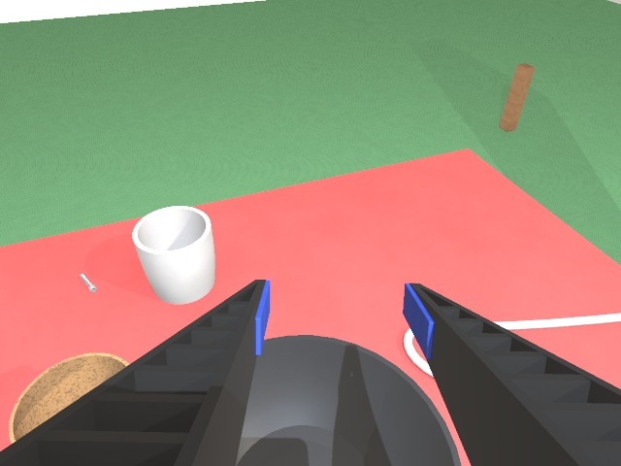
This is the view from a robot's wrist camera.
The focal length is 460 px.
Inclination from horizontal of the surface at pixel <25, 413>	89°
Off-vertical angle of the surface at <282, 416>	53°
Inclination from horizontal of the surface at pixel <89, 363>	90°
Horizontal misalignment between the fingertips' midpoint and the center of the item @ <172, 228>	169 millimetres
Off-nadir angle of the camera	50°
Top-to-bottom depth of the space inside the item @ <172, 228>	43 millimetres
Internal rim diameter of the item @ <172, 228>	44 millimetres
